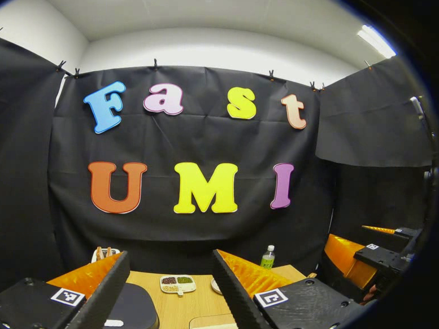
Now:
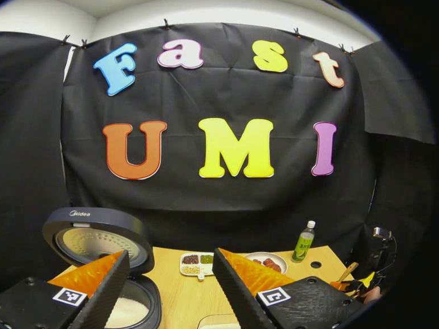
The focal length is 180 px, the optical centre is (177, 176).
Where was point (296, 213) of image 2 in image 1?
[256, 240]
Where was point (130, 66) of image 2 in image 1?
[118, 106]
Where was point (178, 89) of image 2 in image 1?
[159, 133]
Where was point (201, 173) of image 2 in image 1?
[175, 209]
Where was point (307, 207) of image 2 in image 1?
[266, 235]
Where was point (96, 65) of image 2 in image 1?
[86, 99]
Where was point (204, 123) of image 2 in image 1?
[179, 167]
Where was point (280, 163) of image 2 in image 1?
[243, 200]
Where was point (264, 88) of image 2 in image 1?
[232, 135]
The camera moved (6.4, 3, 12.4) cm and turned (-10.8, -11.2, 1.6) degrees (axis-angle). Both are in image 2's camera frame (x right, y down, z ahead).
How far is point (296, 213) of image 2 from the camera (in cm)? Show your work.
Same point in image 1: (256, 240)
Lens distortion: too large to triangulate
Depth ≈ 70.1 cm
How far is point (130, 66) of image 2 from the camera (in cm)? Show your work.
Same point in image 1: (118, 106)
Lens distortion: too large to triangulate
Depth ≈ 74.8 cm
